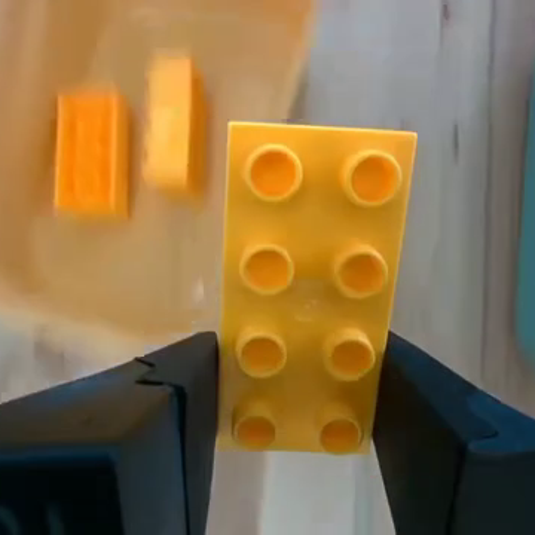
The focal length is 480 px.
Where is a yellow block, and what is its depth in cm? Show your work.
Location: (320, 179)
Opposite edges: (304, 449), (322, 128)
Apparent size = √((322 − 304)² + (449 − 128)²) = 322 px
Actual size ≈ 6.0 cm
Depth = focal length × actual size / apparent size = 480 × 6.0 / 322 = 8.9 cm
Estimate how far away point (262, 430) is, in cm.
9.2
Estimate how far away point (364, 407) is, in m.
0.088
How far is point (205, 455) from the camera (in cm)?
6.5
